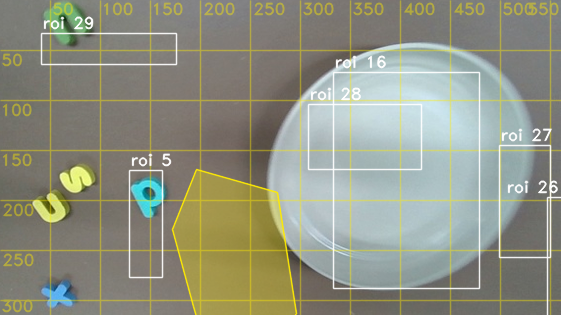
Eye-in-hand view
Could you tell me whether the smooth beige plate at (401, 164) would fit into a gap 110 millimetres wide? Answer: nope
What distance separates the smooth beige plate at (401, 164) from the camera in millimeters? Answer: 307
